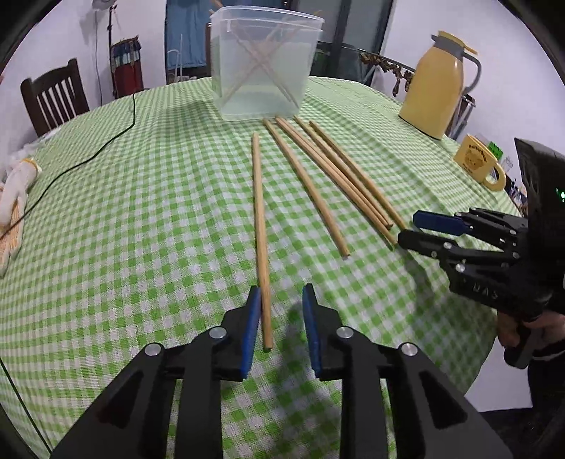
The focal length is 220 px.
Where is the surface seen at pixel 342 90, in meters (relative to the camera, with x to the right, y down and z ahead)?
(0.185, -0.434, 0.514)

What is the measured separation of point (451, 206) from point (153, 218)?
34.7cm

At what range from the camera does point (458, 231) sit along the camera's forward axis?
0.494ft

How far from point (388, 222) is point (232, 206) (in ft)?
0.448

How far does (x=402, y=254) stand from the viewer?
16.4 centimetres

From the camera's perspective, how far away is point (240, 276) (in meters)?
0.136

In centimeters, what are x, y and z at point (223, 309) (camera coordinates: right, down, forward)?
(-3.4, 4.3, 12.2)

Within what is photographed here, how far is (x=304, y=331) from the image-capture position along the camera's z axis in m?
0.119

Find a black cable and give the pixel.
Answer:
[91,159]

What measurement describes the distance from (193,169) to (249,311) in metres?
0.163

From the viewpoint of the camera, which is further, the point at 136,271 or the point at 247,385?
the point at 136,271

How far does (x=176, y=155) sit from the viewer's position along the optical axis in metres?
0.213

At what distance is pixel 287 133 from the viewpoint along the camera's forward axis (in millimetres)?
268

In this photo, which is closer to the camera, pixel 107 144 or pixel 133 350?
pixel 133 350

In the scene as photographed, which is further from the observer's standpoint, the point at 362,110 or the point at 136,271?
the point at 362,110

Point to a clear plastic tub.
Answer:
(265,63)

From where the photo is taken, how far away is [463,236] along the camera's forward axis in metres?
0.190

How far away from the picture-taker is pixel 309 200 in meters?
0.188

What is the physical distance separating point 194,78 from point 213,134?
237.3 centimetres
